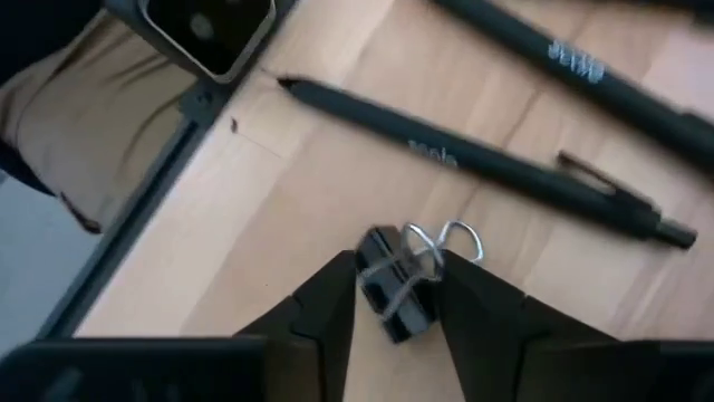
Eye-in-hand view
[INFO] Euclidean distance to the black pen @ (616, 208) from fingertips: 0.07 m
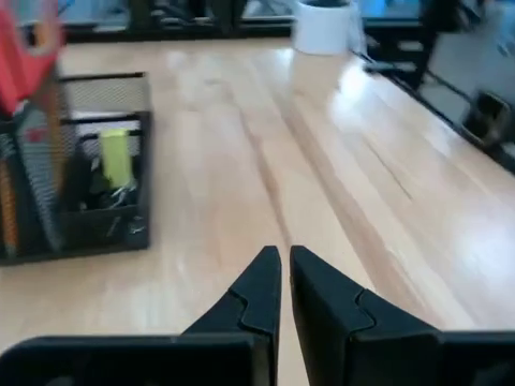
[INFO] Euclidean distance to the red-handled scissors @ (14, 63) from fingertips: 0.21 m
